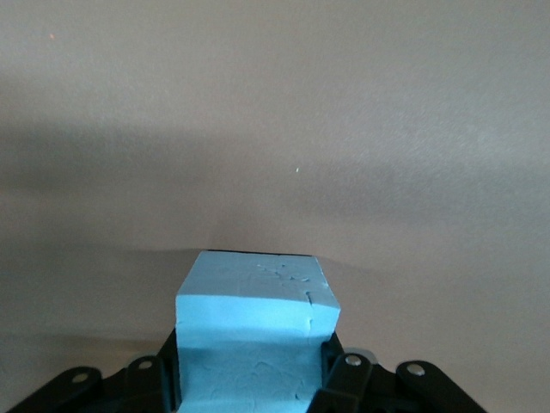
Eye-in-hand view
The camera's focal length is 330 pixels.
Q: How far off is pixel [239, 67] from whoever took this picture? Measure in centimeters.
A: 16.6
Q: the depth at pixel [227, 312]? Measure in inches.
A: 4.7
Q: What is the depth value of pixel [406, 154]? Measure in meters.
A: 0.176
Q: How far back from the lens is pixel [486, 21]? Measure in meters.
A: 0.166
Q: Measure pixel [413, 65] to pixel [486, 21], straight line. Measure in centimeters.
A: 4.2
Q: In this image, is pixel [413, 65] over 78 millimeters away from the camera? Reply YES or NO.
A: YES
